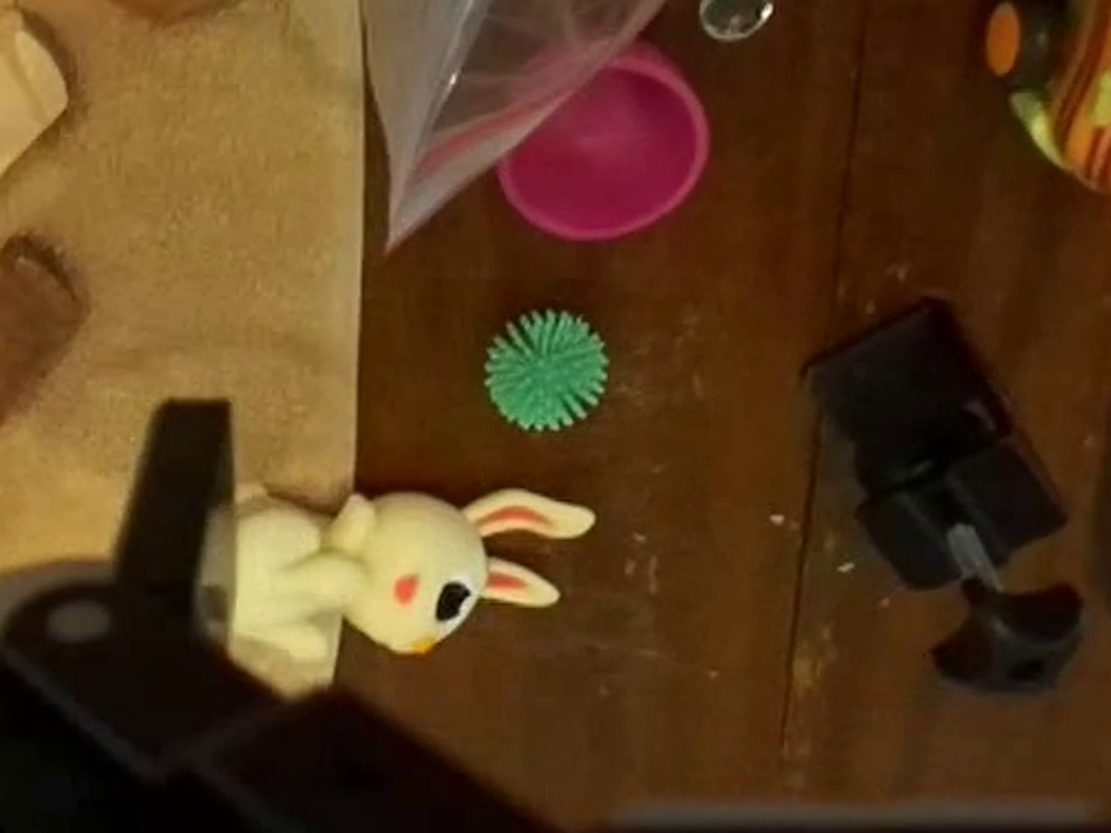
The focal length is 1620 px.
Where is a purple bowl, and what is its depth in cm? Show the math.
Location: (599, 173)
Endpoints: (539, 228), (691, 90)
Size in the image = sqrt((691 - 539)^2 + (228 - 90)^2) = 205 px
True size: about 5.8 cm
Distance from the camera = focal length * true size / size in the image = 1620 * 5.8 / 205 = 45.8 cm
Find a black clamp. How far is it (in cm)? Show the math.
Location: (953, 509)
Endpoints: (881, 553), (1034, 464)
Size in the image = sqrt((1034 - 881)^2 + (553 - 464)^2) = 177 px
True size: about 5.3 cm
Distance from the camera = focal length * true size / size in the image = 1620 * 5.3 / 177 = 48.5 cm
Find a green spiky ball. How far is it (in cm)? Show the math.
Location: (551, 350)
Endpoints: (484, 371), (606, 371)
Size in the image = 606 - 484 = 122 px
True size: about 3.8 cm
Distance from the camera = focal length * true size / size in the image = 1620 * 3.8 / 122 = 50.5 cm
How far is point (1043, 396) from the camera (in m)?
0.561
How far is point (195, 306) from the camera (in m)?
0.513
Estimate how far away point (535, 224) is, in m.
0.466
